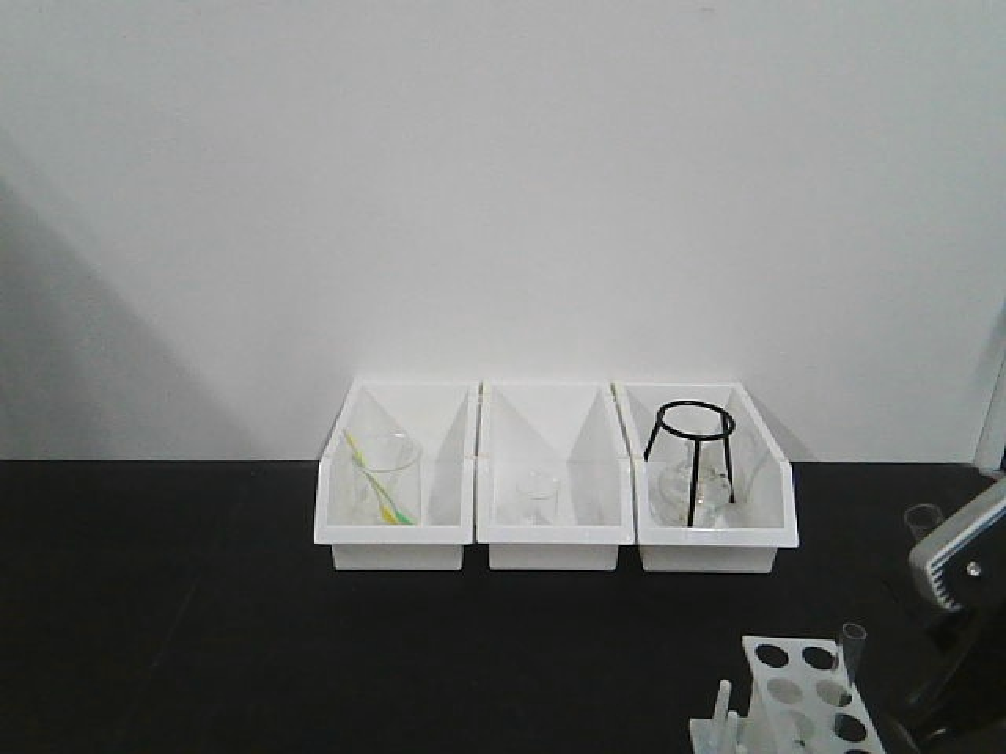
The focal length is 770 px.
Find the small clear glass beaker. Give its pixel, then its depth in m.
(536, 489), 0.904 m
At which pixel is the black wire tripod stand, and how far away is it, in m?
(659, 424), 0.927 m
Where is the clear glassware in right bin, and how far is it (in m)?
(690, 487), 0.858 m
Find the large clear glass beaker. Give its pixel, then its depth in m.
(382, 465), 0.958 m
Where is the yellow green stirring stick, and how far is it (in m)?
(390, 511), 0.863 m
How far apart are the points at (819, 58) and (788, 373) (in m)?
0.353
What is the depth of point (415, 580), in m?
0.790
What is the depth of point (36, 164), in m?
0.831
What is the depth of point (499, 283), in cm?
89.3
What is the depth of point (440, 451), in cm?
96.7
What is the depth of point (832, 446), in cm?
98.2
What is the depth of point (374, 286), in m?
0.888
